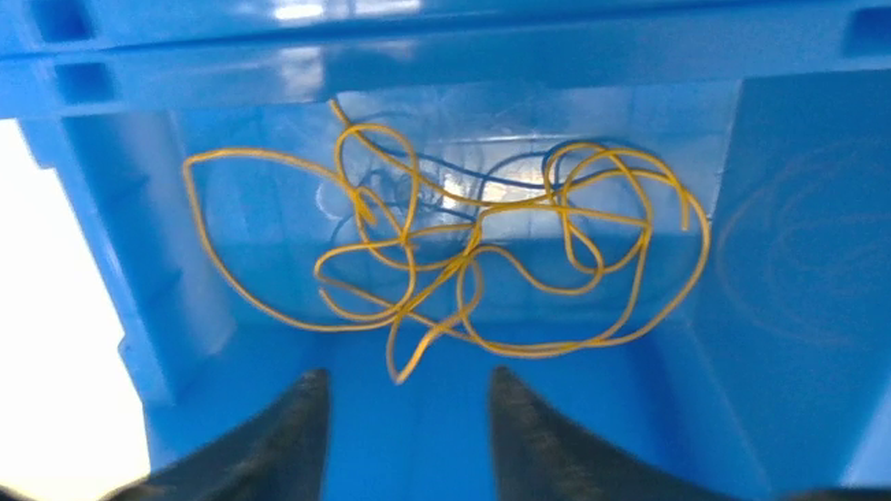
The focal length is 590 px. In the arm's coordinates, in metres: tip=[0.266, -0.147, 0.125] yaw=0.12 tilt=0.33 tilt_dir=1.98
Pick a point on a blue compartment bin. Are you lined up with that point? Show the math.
Blue compartment bin: pixel (32, 15)
Where the gripper would land: (436, 217)
Gap right in the image ≈ -0.064 m
Gap up in the image ≈ 0.084 m
Image right, in the arm's axes = (cos(yaw), sin(yaw)) = (cos(0.12), sin(0.12)) = (0.993, 0.120)
Image up, in the arm's axes = (-sin(yaw), cos(yaw)) = (-0.120, 0.993)
Move = gap right × image right + gap up × image up = -0.064 × (0.993, 0.120) + 0.084 × (-0.120, 0.993) = (-0.074, 0.076) m
Goal = tip + move = (0.266, -0.147) + (-0.074, 0.076) = (0.192, -0.071) m
Distance to move = √((-0.074)² + 0.076²) = 0.106 m
Lined up (within 0.02 m)? 0.106 ≥ 0.02, so no
